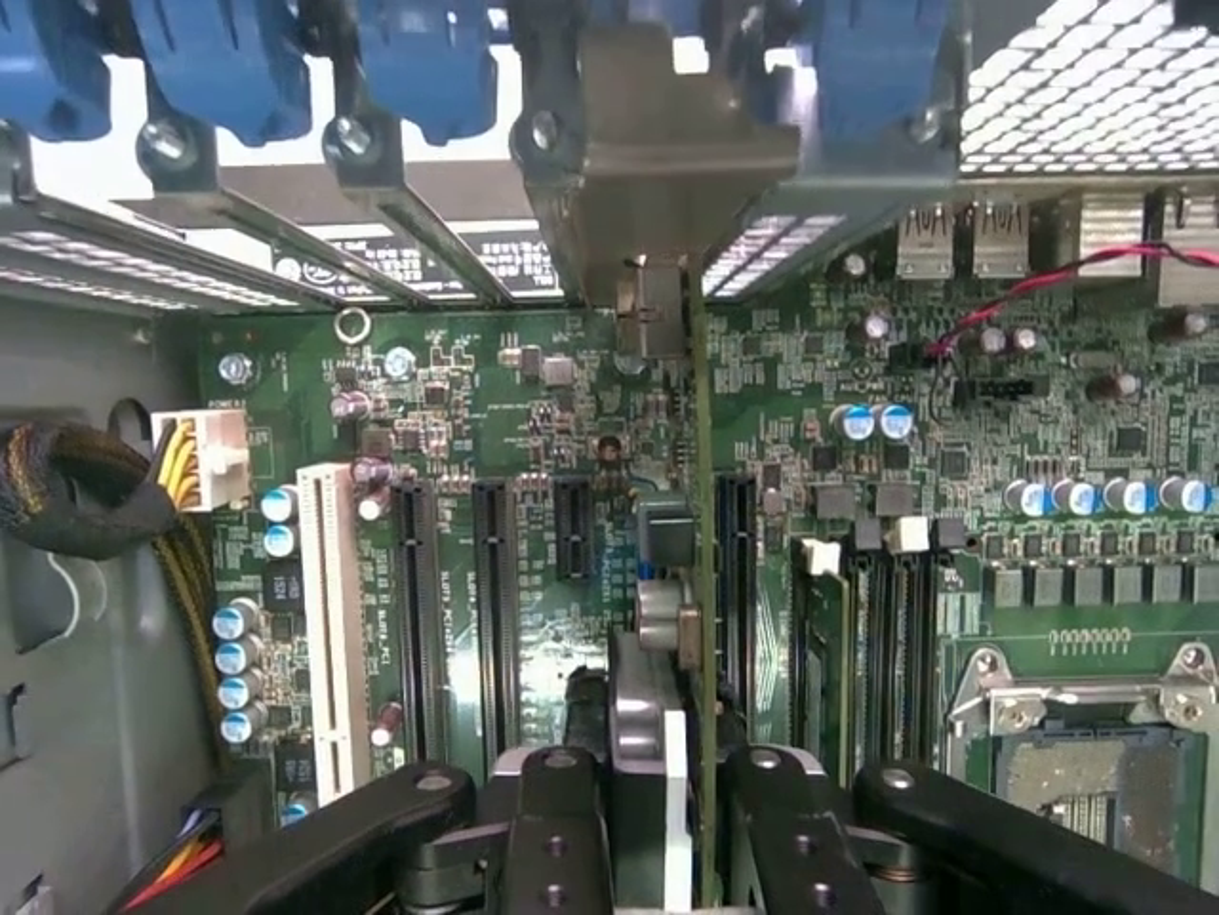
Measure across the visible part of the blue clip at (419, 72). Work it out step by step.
Physical span: about 1.2 cm
Edges: (364, 72), (496, 72)
Span in pixels = 496 - 364 = 132 px
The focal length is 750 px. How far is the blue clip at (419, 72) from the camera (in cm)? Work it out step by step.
Depth = focal length * physical span / span in pixels = 750 * 1.2 / 132 = 6.8 cm
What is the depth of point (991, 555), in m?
0.195
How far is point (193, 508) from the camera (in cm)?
16.7
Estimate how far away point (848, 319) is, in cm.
19.0
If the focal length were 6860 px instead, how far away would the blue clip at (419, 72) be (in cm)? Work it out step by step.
Depth = focal length * physical span / span in pixels = 6860 * 1.2 / 132 = 62.4 cm
